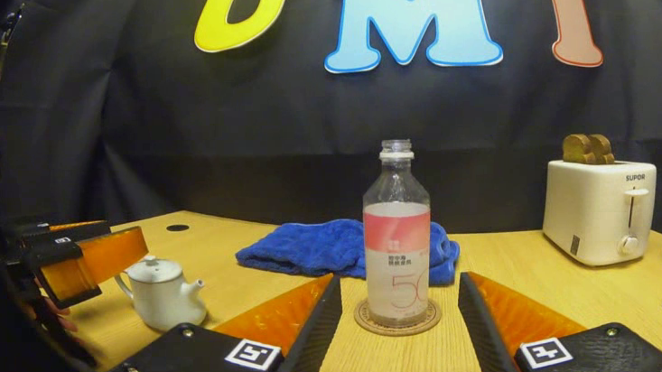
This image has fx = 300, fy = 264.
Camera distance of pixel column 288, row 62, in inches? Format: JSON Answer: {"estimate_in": 21.2}
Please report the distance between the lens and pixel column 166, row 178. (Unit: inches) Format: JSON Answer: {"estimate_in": 28.8}
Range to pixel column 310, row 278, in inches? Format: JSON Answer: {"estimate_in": 15.5}
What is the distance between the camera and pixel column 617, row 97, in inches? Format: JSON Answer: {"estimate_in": 13.2}
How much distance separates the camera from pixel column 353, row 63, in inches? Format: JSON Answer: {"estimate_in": 19.5}
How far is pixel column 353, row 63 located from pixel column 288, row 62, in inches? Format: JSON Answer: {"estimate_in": 5.5}
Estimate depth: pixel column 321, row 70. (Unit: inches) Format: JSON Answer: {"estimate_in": 20.4}
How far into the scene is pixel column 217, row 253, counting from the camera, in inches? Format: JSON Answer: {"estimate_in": 19.3}
